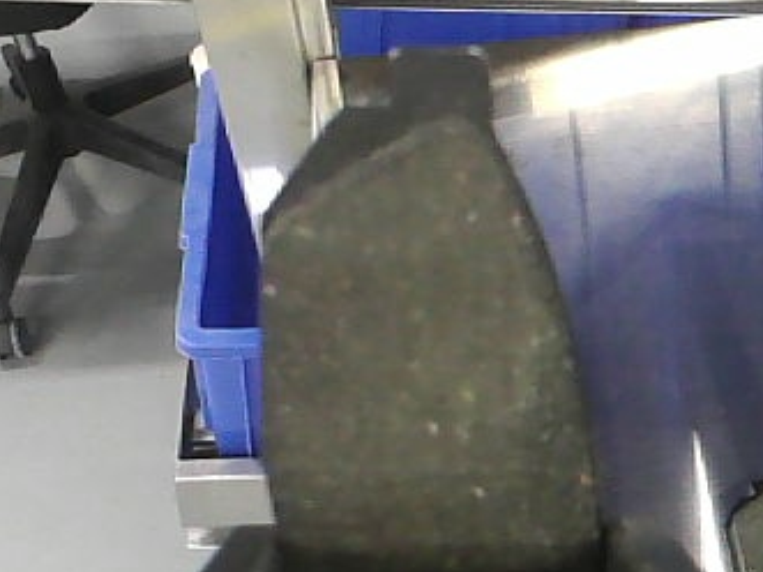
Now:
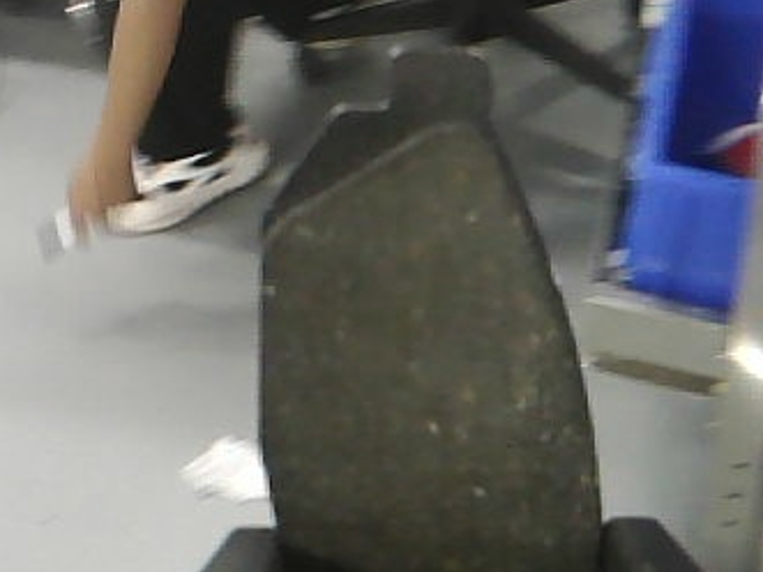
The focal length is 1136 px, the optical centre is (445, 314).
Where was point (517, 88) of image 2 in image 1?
[113, 204]
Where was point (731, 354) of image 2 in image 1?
hidden
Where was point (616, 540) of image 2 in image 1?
on the gripper
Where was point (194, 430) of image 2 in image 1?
out of view
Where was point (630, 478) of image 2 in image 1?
out of view
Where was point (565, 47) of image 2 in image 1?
[148, 156]
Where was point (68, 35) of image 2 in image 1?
out of view
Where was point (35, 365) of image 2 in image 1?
out of view
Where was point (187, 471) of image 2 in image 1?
out of view
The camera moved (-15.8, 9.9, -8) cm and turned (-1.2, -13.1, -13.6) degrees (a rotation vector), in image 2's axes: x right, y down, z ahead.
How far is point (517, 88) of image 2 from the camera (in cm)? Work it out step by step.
Same point in image 1: (113, 204)
Lens distortion: small
Corrected for the turn = (113, 204) rotated by (1.2, 13.1, 13.6) degrees = (415, 142)
Shift in x = 415 - 517 = -102 px
Pixels from centre = 415 - 445 = -30 px
Depth = (focal length * move right - pixels from centre * move ahead) / shift = (1136 * (-15.8) - (-30) * (-8)) / (-102) = (-17948.8 - 240) / (-102) = -18188.8 / (-102) = 178.3 cm
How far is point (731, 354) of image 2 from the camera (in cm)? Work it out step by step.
Same point in image 1: hidden, so can't triangulate
Depth: about 96.6 cm
